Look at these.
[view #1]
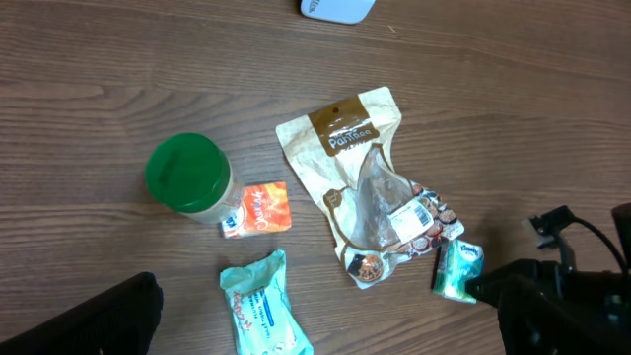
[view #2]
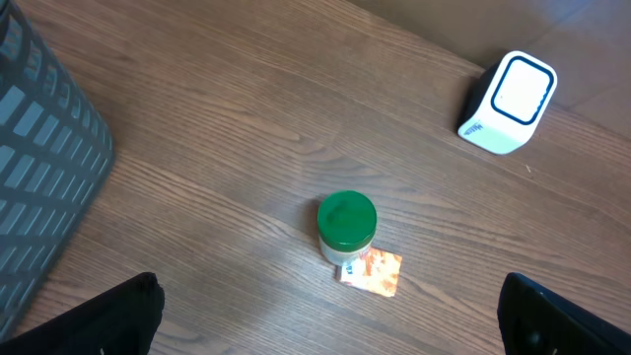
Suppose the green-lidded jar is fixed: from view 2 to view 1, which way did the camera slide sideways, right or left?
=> right
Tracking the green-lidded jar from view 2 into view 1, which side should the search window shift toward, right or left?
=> left
